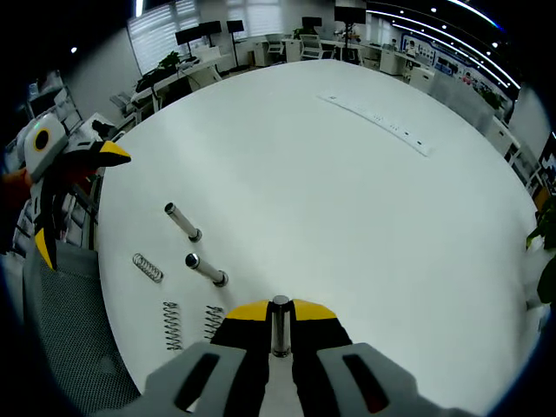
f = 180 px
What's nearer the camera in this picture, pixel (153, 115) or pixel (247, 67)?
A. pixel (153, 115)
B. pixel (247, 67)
A
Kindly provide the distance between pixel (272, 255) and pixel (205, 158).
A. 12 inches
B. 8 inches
B
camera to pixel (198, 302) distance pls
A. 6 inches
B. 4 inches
A
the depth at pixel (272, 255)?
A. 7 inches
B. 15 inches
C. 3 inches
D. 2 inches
A
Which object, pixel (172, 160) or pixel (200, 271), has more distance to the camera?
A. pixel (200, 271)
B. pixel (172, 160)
B
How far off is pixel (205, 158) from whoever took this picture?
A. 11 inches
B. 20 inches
A
